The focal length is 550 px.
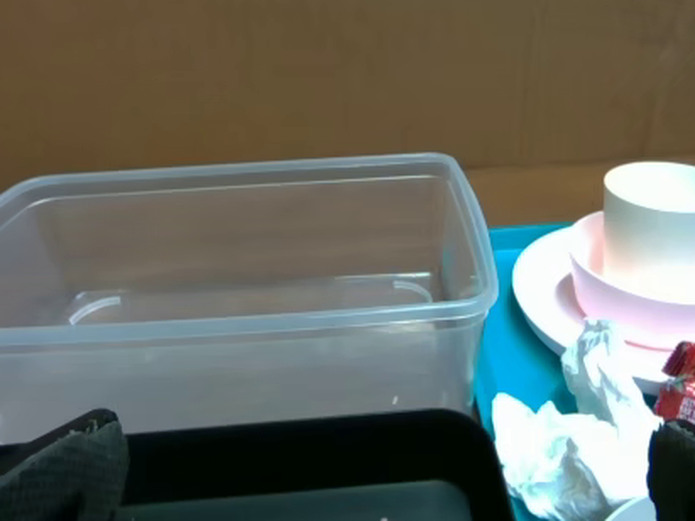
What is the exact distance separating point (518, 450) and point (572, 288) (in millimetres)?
159

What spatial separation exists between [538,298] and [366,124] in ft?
0.987

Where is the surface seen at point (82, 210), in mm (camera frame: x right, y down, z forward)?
(-189, -36, 408)

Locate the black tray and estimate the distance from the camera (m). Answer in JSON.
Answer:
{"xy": [305, 491], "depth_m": 0.277}

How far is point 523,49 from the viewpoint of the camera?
1.757 feet

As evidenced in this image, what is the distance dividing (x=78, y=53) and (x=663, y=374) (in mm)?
576

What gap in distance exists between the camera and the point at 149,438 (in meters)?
0.267

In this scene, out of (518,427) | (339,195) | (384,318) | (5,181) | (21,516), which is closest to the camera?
(21,516)

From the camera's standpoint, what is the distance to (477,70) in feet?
1.797

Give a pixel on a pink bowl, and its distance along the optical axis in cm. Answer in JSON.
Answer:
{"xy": [668, 312], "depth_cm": 29.7}

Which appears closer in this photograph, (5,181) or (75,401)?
(75,401)

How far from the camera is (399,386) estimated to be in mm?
266

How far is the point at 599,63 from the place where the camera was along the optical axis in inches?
21.26

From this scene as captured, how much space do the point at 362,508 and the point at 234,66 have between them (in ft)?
1.451

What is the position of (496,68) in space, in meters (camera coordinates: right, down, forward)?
(0.153, -0.196, 0.546)

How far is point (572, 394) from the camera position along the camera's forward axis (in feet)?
1.010

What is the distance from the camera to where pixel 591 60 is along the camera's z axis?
539 mm

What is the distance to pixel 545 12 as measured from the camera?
0.515 m

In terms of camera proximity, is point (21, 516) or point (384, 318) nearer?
point (21, 516)
